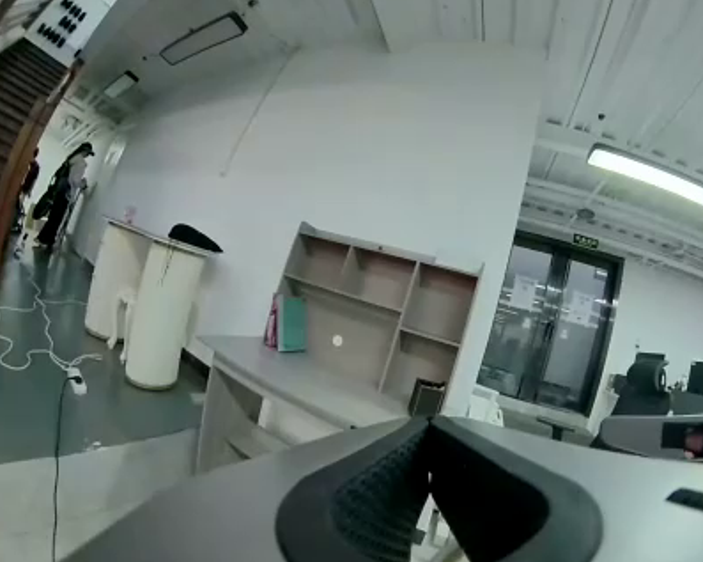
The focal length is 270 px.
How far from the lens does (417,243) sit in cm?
119.2

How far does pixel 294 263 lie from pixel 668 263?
14.782ft

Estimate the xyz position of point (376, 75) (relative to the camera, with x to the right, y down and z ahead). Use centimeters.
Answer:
(9.2, -135.9, 154.3)

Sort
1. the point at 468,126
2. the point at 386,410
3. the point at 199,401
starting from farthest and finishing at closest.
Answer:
the point at 199,401, the point at 468,126, the point at 386,410

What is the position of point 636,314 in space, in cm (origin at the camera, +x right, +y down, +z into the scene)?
(388.0, 45.8, 234.2)

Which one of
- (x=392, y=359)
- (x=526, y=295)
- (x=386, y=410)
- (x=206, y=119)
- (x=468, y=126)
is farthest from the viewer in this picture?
(x=526, y=295)

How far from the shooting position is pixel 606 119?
1.289m

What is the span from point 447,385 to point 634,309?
3809mm

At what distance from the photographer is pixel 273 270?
1518mm

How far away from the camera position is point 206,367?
5.347ft

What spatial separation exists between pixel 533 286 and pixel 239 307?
11.514ft

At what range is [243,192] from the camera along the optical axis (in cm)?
176.7

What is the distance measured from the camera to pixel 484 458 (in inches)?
2.54

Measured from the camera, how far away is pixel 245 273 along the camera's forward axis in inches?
63.33

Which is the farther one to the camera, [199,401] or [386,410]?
[199,401]

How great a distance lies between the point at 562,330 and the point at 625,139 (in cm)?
257.5

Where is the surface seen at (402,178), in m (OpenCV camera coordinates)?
(0.242, -0.523, 1.291)

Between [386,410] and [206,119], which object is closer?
[386,410]

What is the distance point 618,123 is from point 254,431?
3.218m

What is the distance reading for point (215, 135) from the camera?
6.922 ft

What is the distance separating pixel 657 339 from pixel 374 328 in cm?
421.0

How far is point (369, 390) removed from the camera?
1011 mm

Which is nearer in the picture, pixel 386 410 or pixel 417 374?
pixel 386 410
